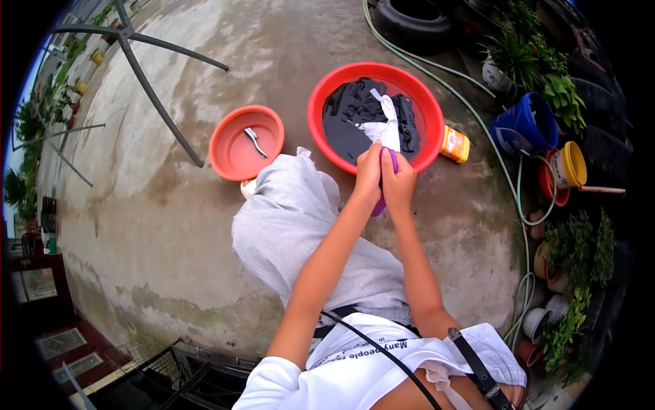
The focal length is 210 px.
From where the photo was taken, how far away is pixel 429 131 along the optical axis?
31.30 inches

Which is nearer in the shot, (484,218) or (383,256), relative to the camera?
(383,256)

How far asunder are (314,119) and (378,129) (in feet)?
0.915

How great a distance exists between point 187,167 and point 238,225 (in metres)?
0.957

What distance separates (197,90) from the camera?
3.510 ft

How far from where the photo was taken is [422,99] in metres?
0.798

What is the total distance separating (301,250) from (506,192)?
117.8cm

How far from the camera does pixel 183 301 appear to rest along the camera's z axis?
0.927m

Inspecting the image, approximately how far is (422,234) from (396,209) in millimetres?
623

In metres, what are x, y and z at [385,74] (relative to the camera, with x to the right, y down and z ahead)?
(0.294, -0.609, 0.834)

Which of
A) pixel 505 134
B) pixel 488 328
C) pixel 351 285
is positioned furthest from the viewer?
pixel 505 134

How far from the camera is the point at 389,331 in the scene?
1.104ft

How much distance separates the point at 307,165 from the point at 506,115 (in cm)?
114.3

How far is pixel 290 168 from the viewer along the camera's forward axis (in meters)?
0.460

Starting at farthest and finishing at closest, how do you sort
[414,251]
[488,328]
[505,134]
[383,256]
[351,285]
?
[505,134] > [383,256] > [351,285] > [414,251] > [488,328]

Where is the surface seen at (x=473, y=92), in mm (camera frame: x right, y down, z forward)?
(906, -670, 896)

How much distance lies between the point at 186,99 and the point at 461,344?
65.51 inches

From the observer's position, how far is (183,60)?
3.867ft

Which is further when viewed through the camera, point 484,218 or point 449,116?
point 449,116

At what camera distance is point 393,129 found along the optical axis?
0.851m

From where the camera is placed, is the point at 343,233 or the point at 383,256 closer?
the point at 343,233

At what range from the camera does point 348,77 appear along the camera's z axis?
0.844 metres

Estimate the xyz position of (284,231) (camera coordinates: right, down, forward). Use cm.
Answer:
(-6.8, 5.0, 35.9)
